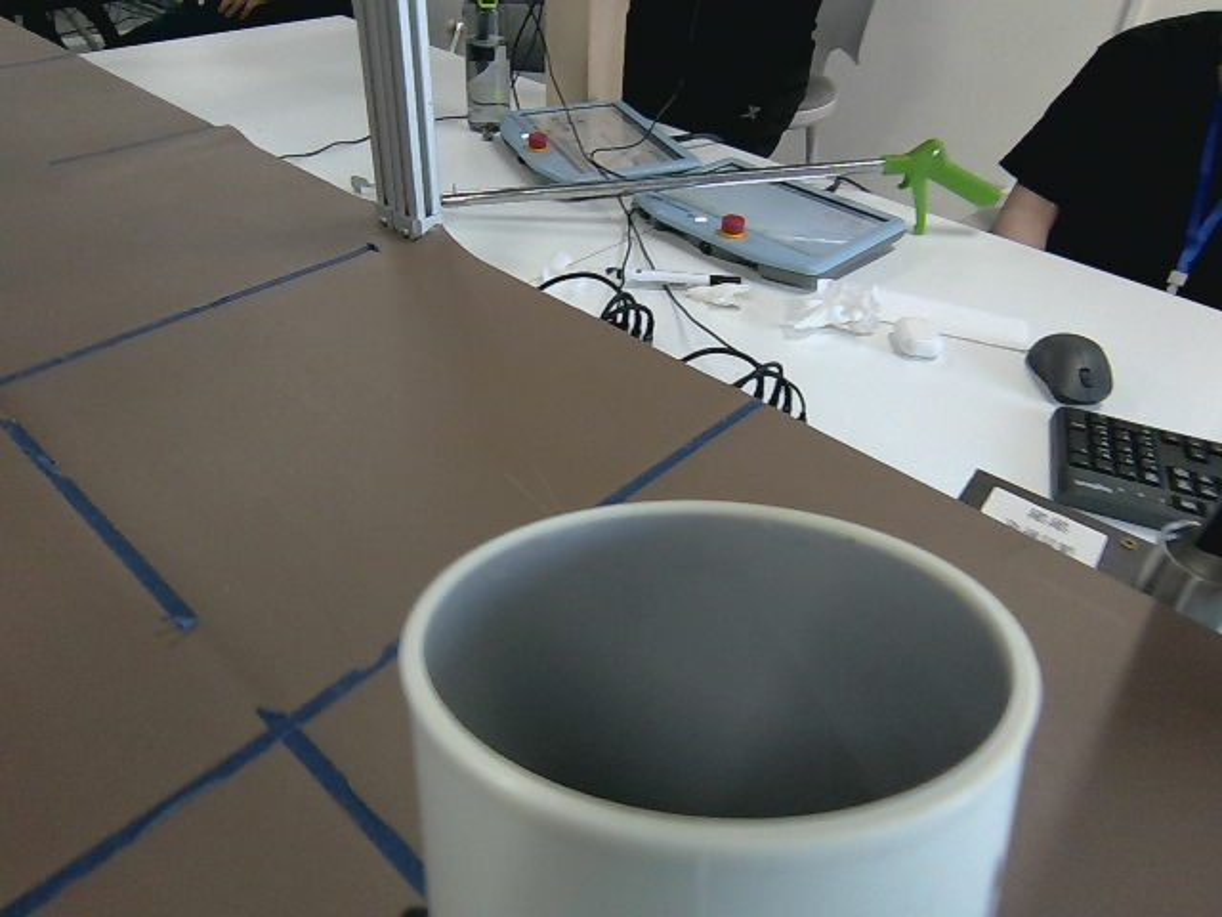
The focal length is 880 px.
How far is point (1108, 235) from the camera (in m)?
1.347
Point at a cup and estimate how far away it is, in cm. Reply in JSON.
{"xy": [690, 707], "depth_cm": 15.4}
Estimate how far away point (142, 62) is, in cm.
159.9
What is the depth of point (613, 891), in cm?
9.1
